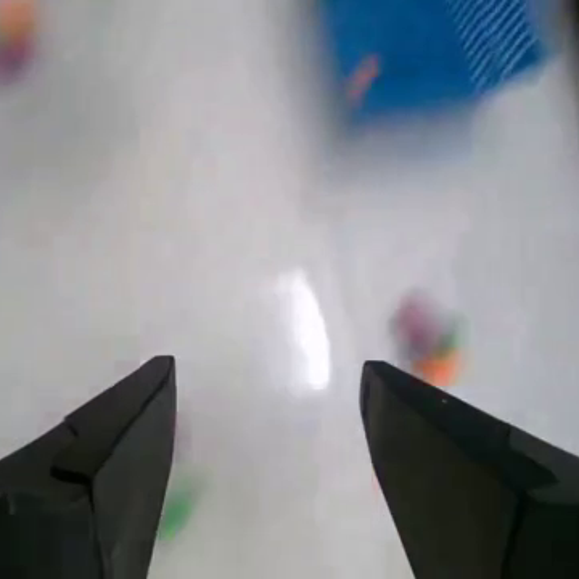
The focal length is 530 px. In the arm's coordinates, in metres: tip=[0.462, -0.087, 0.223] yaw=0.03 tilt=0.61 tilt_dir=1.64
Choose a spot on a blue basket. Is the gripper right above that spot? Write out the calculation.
Blue basket: at (427, 50)
Where the gripper would land: (245, 412)
Gap right in the picture: about 0.110 m
Gap up in the picture: about 0.210 m
Picture right, in the arm's axes = (cos(yaw), sin(yaw)) = (cos(0.03), sin(0.03)) = (1.000, 0.030)
Picture up, in the arm's axes = (-sin(yaw), cos(yaw)) = (-0.030, 1.000)
Move = gap right * picture right + gap up * picture up = 0.110 * (1.000, 0.030) + 0.210 * (-0.030, 1.000) = (0.104, 0.213) m
New position = tip + move = (0.462, -0.087) + (0.104, 0.213) = (0.566, 0.126) m
Distance to move = sqrt(0.104^2 + 0.213^2) = 0.237 m
Lined up (within 0.02 m)? 0.237 >= 0.02, so no
